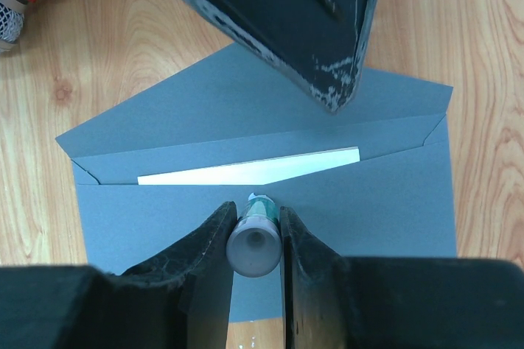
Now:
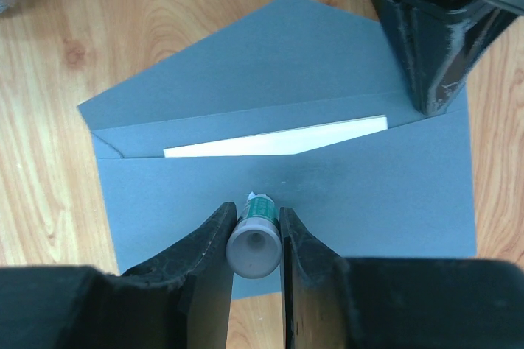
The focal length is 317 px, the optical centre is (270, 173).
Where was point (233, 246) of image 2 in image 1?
on the gripper
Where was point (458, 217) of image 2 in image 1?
hidden
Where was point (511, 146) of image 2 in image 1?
[494, 207]
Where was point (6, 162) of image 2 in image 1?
out of view
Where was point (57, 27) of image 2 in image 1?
[50, 67]
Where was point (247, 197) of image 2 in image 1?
hidden
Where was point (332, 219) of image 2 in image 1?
hidden
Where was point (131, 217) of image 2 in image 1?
[101, 246]
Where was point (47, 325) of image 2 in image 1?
on the gripper
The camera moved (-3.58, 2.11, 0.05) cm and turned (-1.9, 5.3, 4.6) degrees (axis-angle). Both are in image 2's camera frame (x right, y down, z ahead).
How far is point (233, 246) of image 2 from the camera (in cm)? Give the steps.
In image 1: it moves with the camera, so can't triangulate
Depth by eye ~ 11.3 cm
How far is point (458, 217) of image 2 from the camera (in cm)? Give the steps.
In image 1: hidden, so can't triangulate
Depth by eye ~ 20.0 cm
